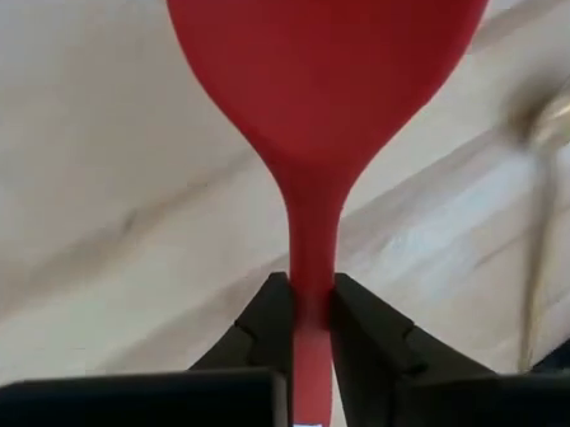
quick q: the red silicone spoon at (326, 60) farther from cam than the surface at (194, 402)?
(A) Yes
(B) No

(A) Yes

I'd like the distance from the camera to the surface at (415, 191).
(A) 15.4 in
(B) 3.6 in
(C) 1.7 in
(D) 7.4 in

(D) 7.4 in

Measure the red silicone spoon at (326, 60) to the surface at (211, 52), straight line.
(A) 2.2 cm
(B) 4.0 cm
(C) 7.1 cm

(A) 2.2 cm

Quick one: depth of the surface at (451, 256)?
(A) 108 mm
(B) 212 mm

(B) 212 mm

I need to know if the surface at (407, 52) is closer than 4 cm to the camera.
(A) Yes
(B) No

(B) No

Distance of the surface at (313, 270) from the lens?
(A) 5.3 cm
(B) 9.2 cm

(B) 9.2 cm

